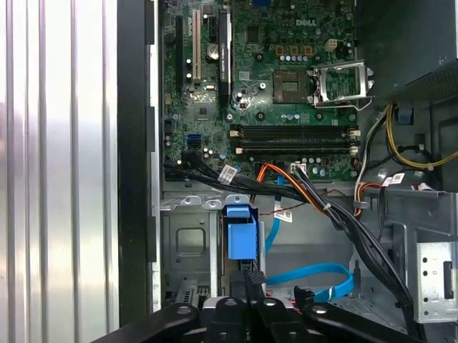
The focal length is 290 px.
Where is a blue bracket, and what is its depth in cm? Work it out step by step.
Pixel: (242, 235)
Endpoints: (241, 206), (241, 259)
Size in pixels = 259 − 206 = 53 px
Real size ≈ 3.9 cm
Distance = focal length × real size ÷ size in pixels = 290 × 3.9 ÷ 53 = 21.3 cm
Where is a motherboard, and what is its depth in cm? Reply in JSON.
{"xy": [245, 61], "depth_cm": 35.6}
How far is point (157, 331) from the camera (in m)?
0.095
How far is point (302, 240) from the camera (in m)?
0.373
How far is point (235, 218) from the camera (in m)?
0.214
